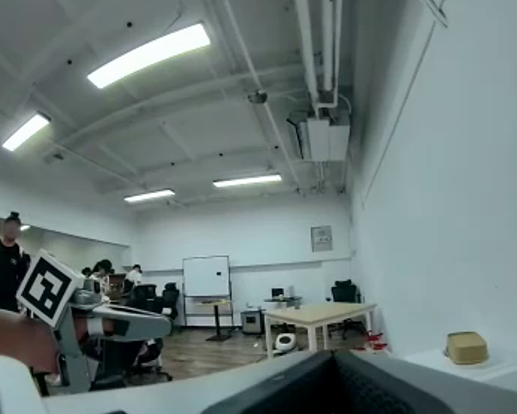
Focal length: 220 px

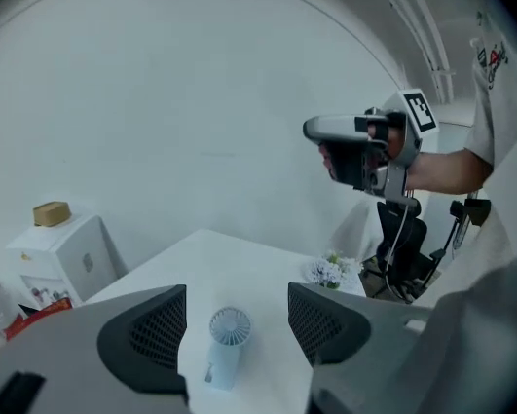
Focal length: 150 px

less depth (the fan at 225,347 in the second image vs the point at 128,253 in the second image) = fan at 225,347 in the second image
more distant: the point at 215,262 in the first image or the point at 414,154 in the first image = point at 215,262 in the first image
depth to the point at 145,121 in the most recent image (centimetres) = 41
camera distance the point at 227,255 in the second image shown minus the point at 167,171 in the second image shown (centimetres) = -7
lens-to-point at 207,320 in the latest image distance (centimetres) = 23
